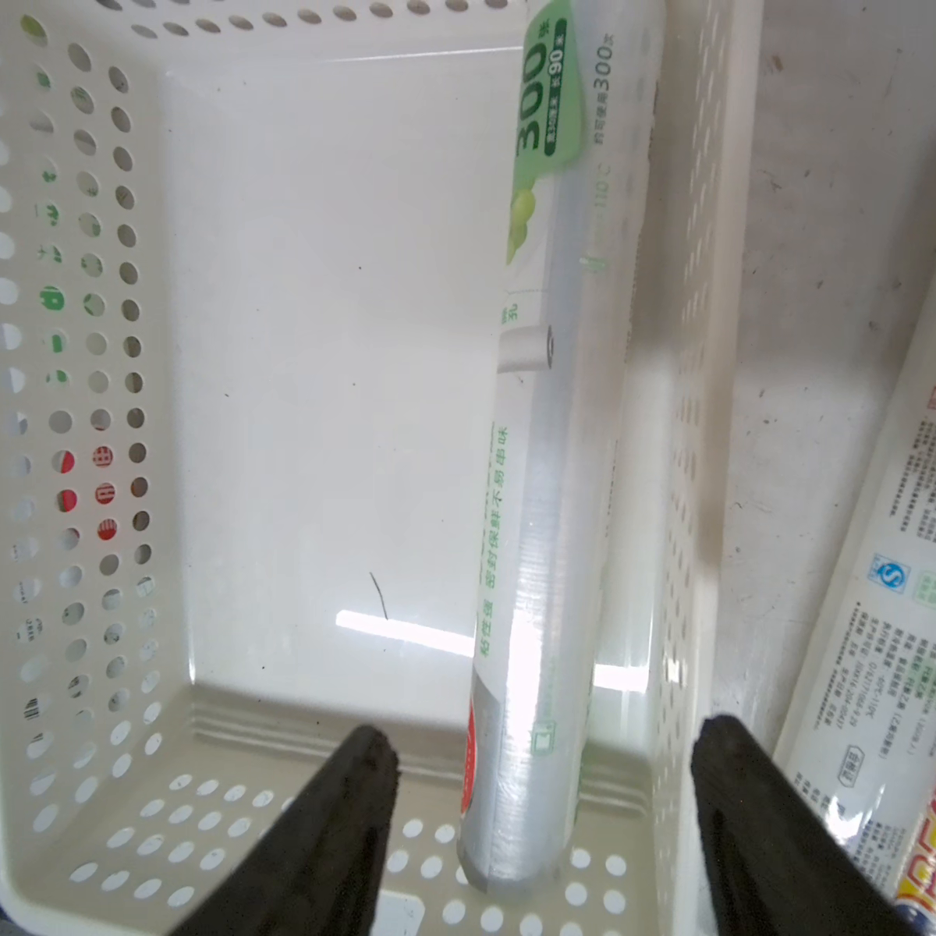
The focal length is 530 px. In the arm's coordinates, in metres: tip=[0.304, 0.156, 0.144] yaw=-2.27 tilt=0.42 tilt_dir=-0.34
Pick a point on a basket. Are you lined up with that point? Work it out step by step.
Basket: at (43, 406)
Spot straight below the gripper: (581, 602)
Offset right in the image ≈ -0.210 m
Offset up in the image ≈ 0.061 m
Image right, in the arm's axes = (cos(yaw), sin(yaw)) = (cos(-2.27), sin(-2.27)) = (-0.644, -0.765)
Image up, in the arm's axes = (-sin(yaw), cos(yaw)) = (0.765, -0.644)
Move = offset right × image right + offset up × image up = -0.210 × (-0.644, -0.765) + 0.061 × (0.765, -0.644) = (0.182, 0.121) m
New position = tip + move = (0.304, 0.156) + (0.182, 0.121) = (0.486, 0.277) m
Distance to move = √(0.182² + 0.121²) = 0.219 m
Lined up (within 0.02 m)? 0.219 ≥ 0.02, so no
